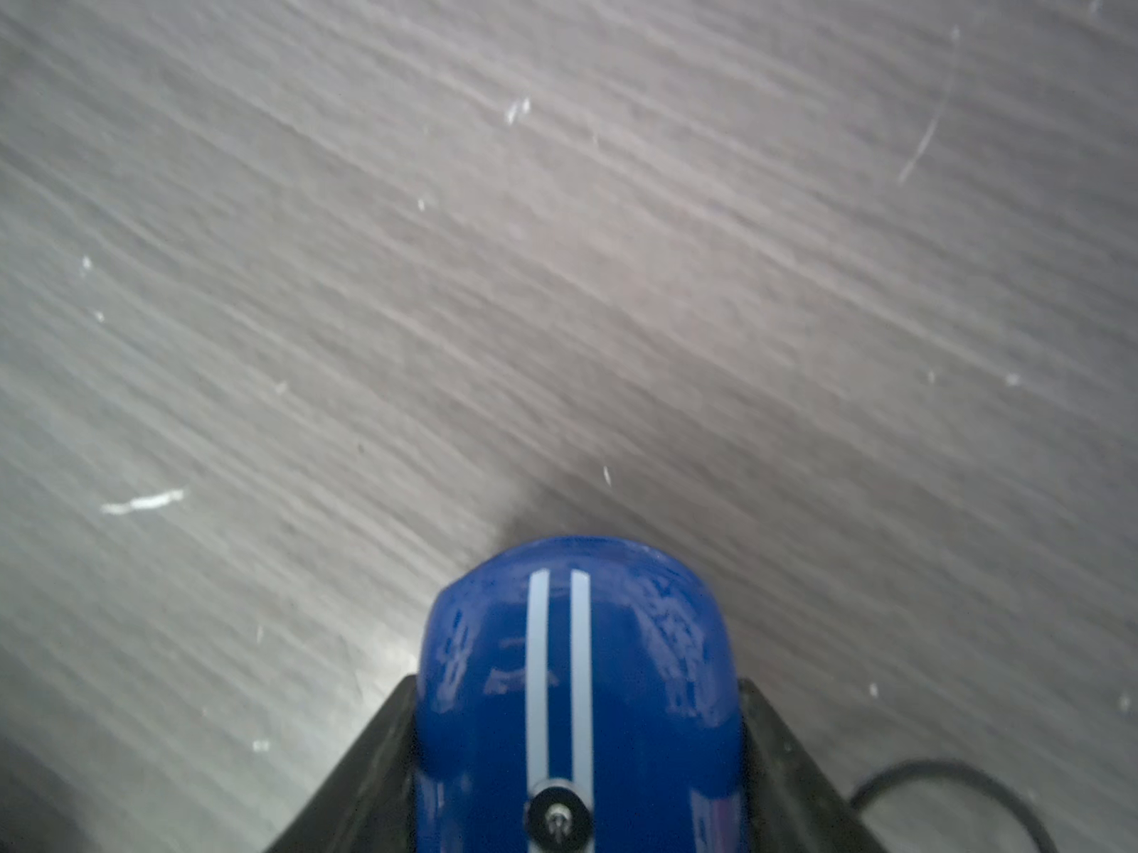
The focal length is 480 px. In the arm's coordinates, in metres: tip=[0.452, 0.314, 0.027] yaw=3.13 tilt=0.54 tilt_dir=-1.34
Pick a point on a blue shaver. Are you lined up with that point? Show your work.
Blue shaver: at (575, 702)
Going straight down, the gripper lands at: (603, 702)
Gap right in the image ≈ -0.001 m
Gap up in the image ≈ 0.011 m
Image right, in the arm's axes = (cos(yaw), sin(yaw)) = (cos(3.13), sin(3.13)) = (-1.000, 0.012)
Image up, in the arm's axes = (-sin(yaw), cos(yaw)) = (-0.012, -1.000)
Move = gap right · image right + gap up · image up = -0.001 · (-1.000, 0.012) + 0.011 · (-0.012, -1.000) = (0.001, -0.011) m
Target = tip + move = (0.452, 0.314) + (0.001, -0.011) = (0.453, 0.303) m
Length of the move = √(0.001² + (-0.011)²) = 0.011 m
Lined up (within 0.02 m)? 0.011 < 0.02, so yes
